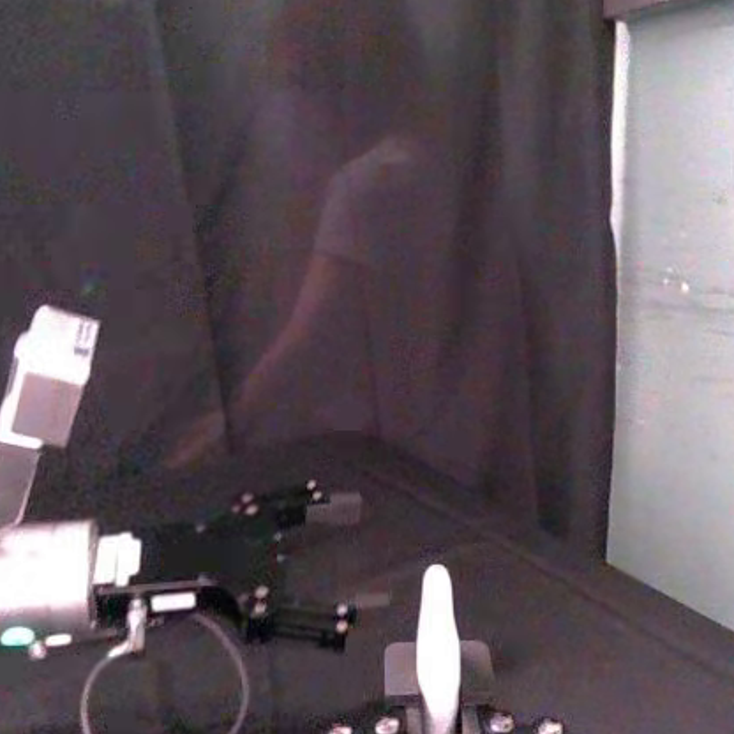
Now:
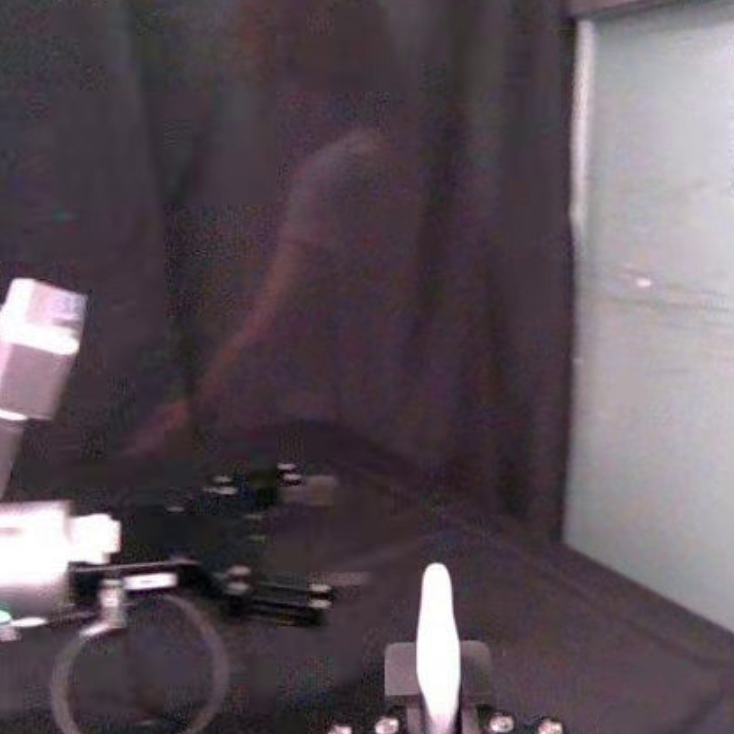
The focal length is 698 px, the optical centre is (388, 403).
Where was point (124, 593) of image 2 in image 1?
[145, 615]
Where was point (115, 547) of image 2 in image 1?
[136, 569]
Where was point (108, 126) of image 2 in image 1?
[142, 145]
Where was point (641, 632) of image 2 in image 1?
[679, 655]
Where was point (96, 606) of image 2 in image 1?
[124, 625]
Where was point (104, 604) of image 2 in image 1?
[130, 624]
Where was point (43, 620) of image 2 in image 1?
[71, 639]
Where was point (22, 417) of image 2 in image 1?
[39, 443]
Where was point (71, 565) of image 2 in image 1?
[93, 587]
